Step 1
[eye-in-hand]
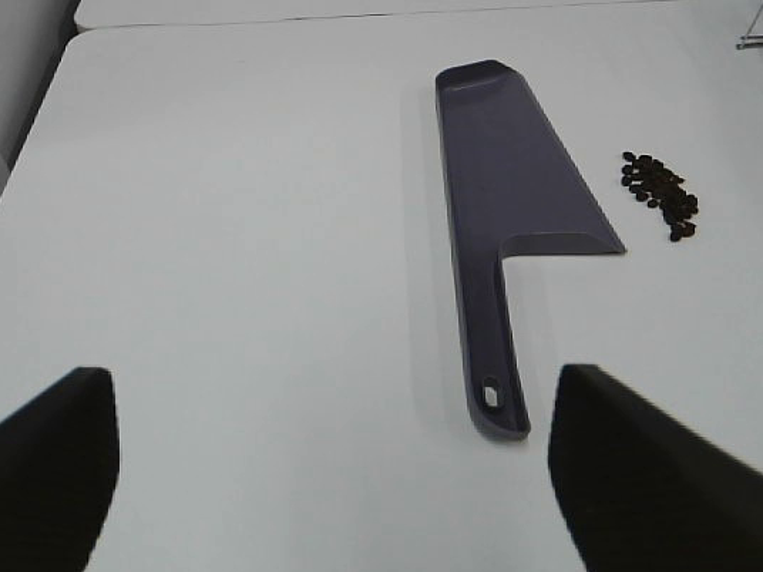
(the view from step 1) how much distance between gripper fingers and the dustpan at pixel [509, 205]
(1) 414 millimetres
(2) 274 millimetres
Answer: (1)
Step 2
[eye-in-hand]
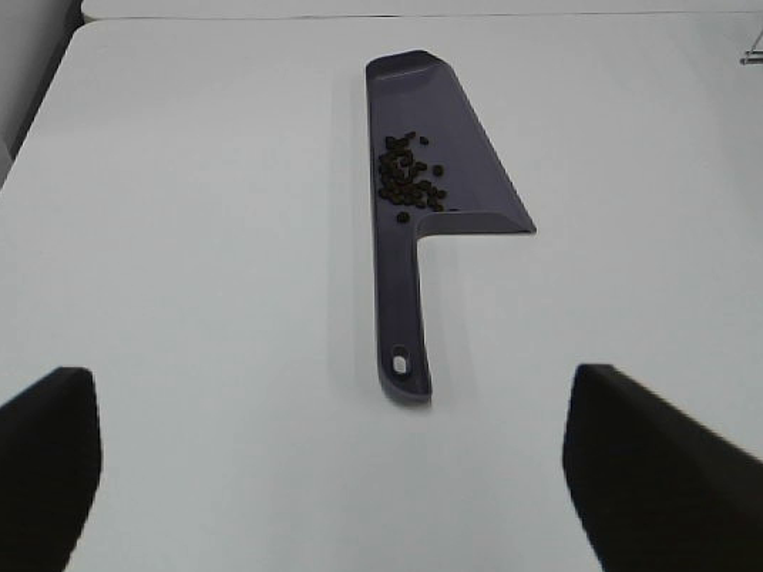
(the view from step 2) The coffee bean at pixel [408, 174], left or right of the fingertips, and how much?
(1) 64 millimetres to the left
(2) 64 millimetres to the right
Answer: (2)
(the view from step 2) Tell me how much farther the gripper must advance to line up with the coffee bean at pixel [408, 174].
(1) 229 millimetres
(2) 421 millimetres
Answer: (2)
